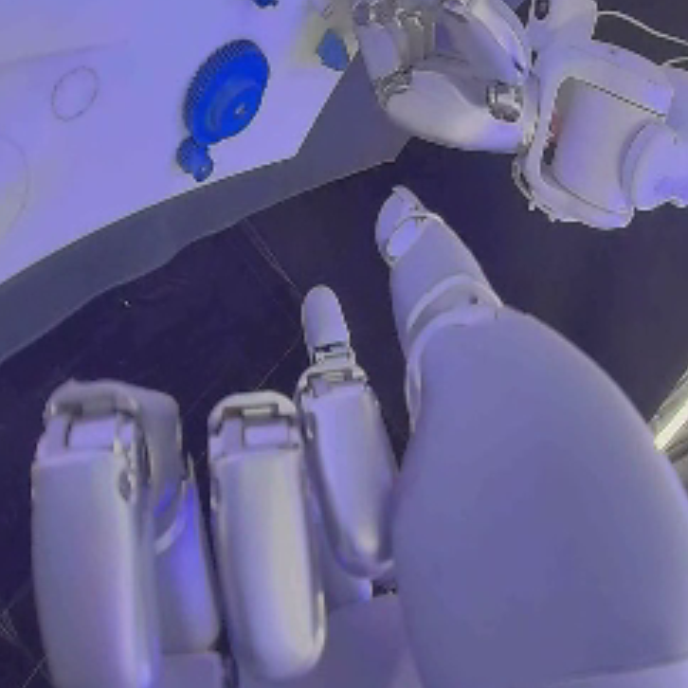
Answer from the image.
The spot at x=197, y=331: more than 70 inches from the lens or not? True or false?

false

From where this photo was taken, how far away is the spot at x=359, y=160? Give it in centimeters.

58.9 centimeters

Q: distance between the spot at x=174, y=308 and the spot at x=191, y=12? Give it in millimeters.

687 millimeters

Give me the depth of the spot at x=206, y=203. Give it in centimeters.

32.7 centimeters

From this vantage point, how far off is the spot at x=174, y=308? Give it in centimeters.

79.0 centimeters

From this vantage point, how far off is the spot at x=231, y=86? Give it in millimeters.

213 millimeters

